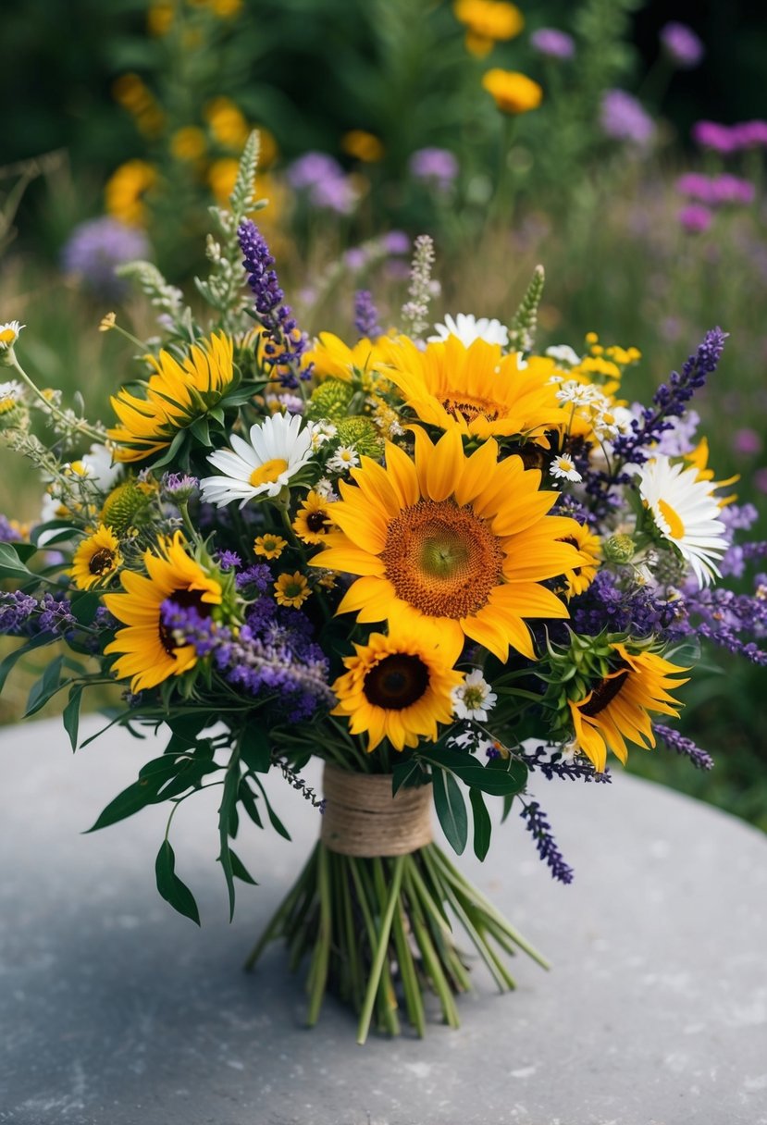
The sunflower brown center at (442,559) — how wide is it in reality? 5.9 cm
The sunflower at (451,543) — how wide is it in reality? 12.1 cm
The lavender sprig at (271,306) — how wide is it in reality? 1.7 cm
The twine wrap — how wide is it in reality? 5.9 cm
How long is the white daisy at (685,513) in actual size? 7.0 cm
